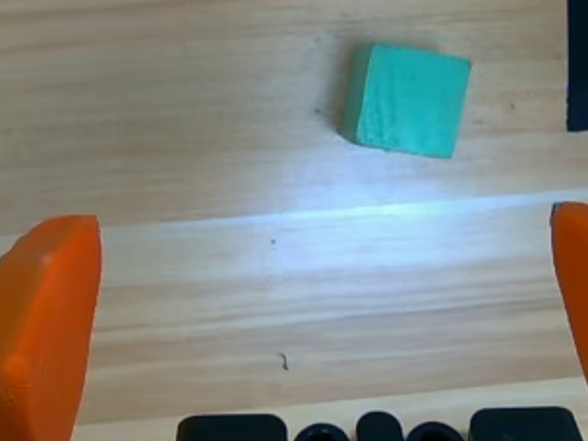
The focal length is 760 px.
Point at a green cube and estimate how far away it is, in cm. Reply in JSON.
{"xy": [409, 99], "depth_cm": 29.8}
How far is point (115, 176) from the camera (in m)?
0.34
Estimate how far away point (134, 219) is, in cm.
33.8
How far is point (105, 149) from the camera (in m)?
0.33
